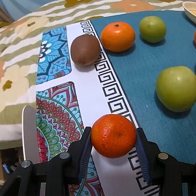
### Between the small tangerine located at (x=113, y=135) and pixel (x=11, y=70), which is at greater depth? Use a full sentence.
Between the small tangerine located at (x=113, y=135) and pixel (x=11, y=70), the object deeper in the scene is pixel (x=11, y=70).

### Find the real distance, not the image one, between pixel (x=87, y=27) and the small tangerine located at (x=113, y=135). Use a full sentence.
The direct distance between pixel (x=87, y=27) and the small tangerine located at (x=113, y=135) works out to 265 mm.

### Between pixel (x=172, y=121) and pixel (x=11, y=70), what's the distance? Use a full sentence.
The segment joining pixel (x=172, y=121) and pixel (x=11, y=70) has a length of 700 mm.

